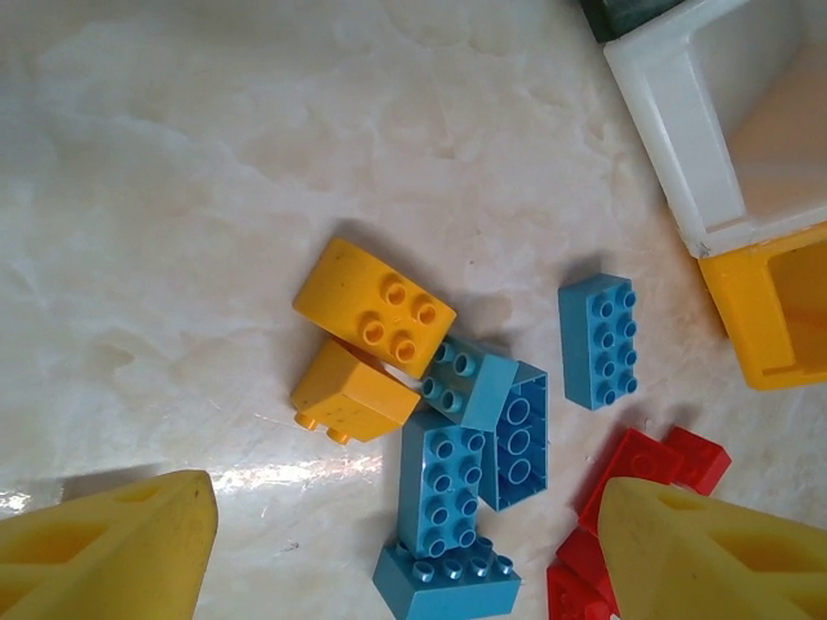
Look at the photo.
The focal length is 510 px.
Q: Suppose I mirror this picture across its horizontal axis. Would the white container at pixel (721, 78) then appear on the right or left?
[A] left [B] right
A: B
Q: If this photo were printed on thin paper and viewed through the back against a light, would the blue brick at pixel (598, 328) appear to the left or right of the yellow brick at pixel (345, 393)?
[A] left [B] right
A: A
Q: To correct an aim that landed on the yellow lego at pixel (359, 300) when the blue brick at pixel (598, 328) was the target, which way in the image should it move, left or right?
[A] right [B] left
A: A
